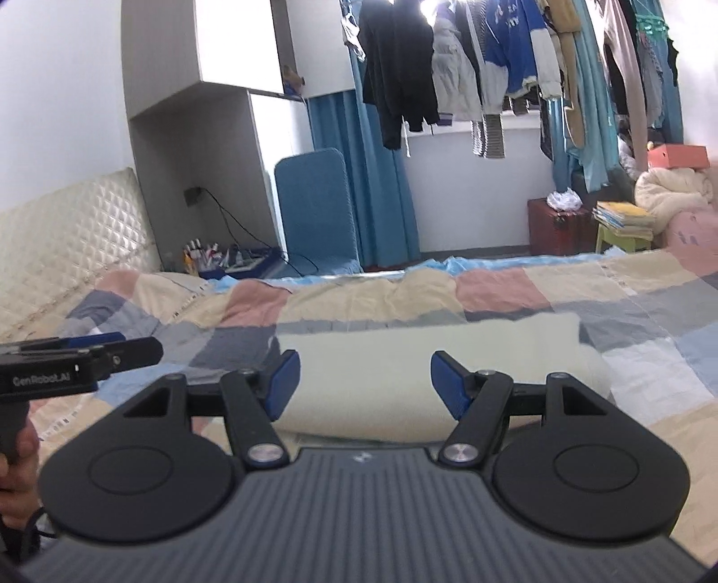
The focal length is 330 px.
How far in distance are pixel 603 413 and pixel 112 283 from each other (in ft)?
3.90

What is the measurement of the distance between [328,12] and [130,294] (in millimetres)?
2104

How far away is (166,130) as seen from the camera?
1.35 metres

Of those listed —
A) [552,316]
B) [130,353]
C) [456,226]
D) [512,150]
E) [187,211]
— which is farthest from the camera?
[456,226]

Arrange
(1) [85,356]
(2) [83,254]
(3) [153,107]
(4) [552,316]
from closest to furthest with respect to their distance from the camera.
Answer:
(1) [85,356], (4) [552,316], (2) [83,254], (3) [153,107]

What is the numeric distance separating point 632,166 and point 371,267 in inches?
74.06

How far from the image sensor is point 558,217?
1612 millimetres

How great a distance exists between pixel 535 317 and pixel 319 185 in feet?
4.13

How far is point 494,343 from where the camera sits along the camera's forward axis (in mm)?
399

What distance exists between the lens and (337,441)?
384mm

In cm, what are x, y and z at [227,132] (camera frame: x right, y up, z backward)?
(-67.0, 72.0, -143.1)

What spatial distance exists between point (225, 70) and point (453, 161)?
1.61 meters

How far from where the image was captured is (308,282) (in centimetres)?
93.4

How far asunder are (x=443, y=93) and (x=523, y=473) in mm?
1708

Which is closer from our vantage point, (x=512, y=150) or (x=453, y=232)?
(x=512, y=150)

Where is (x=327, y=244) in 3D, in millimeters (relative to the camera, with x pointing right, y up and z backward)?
(-173, 158, -1569)

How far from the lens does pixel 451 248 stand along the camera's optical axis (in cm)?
243.7

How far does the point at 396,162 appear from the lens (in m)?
2.15

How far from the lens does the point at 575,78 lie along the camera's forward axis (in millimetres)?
989

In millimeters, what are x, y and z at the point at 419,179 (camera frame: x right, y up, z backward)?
(398, 699, -2271)

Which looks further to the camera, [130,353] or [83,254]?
[83,254]

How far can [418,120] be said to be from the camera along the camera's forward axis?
56.96 inches

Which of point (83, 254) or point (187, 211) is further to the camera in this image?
point (187, 211)
